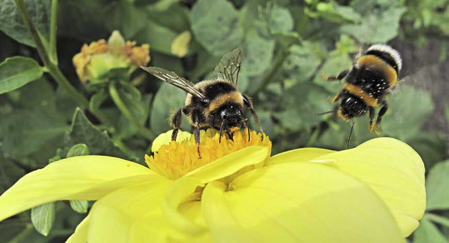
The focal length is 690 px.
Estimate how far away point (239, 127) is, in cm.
12.6
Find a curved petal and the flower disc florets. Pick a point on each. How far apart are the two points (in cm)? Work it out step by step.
Curved petal: pixel (388, 177), depth ≈ 10.9 cm
Flower disc florets: pixel (209, 150), depth ≈ 11.5 cm
Difference across the image ≈ 2.8 cm
Depth difference = 11.5 - 10.9 = 0.6 cm
Distance = √(difference across the image² + depth difference²) = √(2.8² + 0.6²) = 2.9 cm
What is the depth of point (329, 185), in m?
0.100
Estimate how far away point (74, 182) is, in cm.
10.6
